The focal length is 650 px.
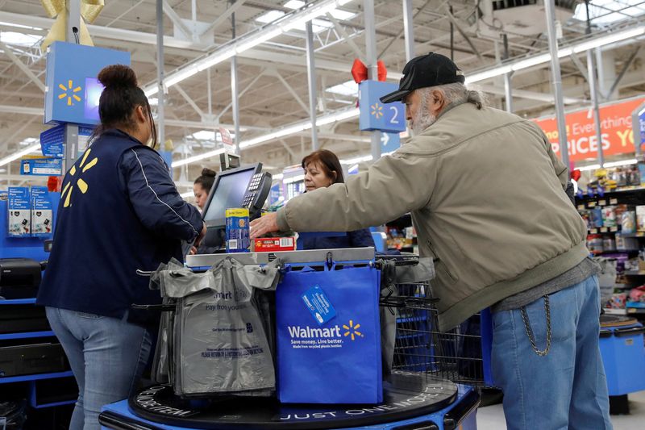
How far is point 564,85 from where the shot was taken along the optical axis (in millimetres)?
19188

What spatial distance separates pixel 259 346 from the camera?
187cm

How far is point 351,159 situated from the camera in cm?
2194

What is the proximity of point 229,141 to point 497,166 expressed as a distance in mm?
4587

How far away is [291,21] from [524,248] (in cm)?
742

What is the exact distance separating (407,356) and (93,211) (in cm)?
121

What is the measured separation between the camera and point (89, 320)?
2.15m

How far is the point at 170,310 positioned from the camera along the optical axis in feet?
6.38

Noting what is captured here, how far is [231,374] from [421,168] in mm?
823

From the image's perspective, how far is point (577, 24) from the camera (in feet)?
46.6

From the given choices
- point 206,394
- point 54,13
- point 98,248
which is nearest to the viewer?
point 206,394

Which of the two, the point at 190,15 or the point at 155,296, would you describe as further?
the point at 190,15

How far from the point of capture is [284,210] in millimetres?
2049

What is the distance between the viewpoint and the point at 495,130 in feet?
6.70

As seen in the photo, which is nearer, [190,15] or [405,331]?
[405,331]

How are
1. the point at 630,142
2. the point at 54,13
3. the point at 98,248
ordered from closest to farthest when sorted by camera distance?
1. the point at 98,248
2. the point at 54,13
3. the point at 630,142

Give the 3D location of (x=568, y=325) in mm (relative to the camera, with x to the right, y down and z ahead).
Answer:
(730, 329, 1936)

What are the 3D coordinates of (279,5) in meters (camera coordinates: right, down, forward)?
(-0.83, -4.04, 12.53)

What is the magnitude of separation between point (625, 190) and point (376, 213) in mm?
5856

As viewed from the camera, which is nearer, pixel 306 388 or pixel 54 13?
pixel 306 388

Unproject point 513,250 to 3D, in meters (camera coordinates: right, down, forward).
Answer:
(0.57, 0.11, 1.94)

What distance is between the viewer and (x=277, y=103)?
20.6 meters

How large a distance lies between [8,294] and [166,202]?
4.95ft
